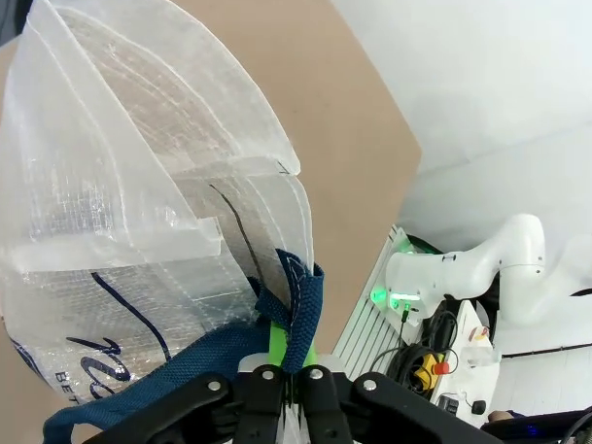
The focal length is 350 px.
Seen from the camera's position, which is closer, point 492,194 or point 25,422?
point 25,422

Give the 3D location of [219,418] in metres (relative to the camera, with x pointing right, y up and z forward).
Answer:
(-0.022, -0.057, 0.090)

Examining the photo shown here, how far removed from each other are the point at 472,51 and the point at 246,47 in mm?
614

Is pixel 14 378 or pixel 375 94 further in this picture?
pixel 375 94

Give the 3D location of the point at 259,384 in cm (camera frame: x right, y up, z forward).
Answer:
(-1.1, -4.7, 9.4)

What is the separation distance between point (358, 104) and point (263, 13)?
9.77 inches

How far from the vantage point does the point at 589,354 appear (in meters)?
1.07

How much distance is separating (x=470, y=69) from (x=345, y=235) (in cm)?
60.2

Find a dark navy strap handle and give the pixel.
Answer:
(294, 304)

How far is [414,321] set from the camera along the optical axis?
75.2cm

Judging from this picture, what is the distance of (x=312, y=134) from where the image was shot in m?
0.54

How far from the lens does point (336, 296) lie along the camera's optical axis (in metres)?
0.54

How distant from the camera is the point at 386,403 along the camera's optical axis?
86mm

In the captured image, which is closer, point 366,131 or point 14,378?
point 14,378

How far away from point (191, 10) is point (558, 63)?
0.82 m

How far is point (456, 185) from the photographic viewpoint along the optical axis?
106.4 centimetres

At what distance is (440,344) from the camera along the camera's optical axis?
75.5 centimetres

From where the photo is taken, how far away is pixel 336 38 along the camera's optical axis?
0.63 metres
